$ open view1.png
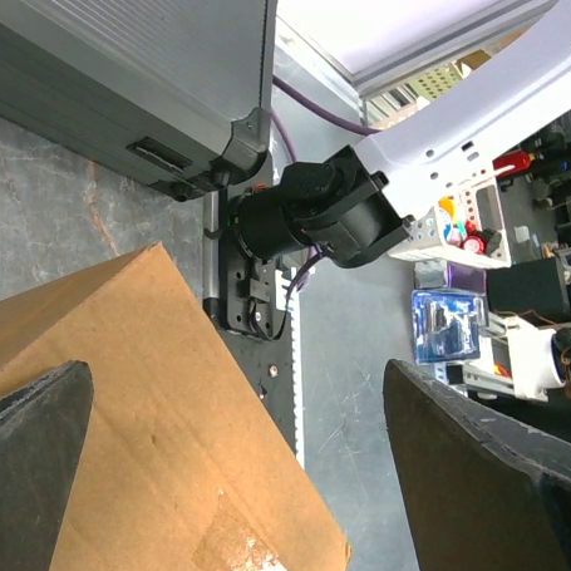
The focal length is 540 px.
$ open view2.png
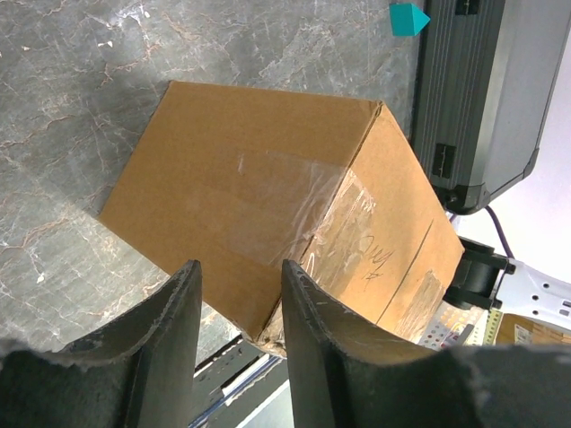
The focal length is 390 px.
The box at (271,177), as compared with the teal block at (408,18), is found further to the left in the image.
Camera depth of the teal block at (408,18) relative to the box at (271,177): farther.
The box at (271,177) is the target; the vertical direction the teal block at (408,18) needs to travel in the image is down.
